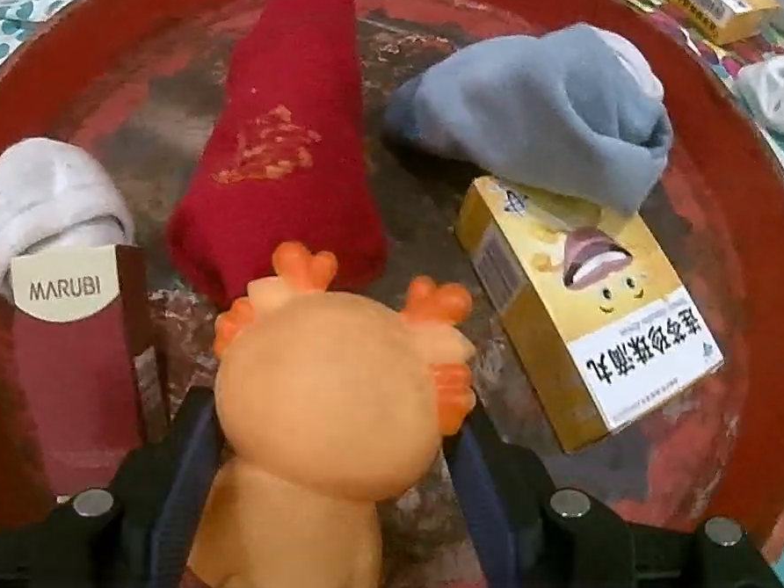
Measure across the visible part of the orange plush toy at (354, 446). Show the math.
Actual size ≈ 4.3 cm
Endpoints: (218, 419), (431, 462)
Size in pixels = √((431 - 218)² + (462 - 419)²) = 217 px
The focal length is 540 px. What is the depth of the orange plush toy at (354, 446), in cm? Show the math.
Distance from the camera = focal length × actual size / size in pixels = 540 × 4.3 / 217 = 10.7 cm
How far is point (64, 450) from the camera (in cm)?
11.3
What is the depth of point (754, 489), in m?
0.116
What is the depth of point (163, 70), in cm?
22.4
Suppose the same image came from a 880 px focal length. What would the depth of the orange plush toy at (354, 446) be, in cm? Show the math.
Distance from the camera = focal length × actual size / size in pixels = 880 × 4.3 / 217 = 17.4 cm
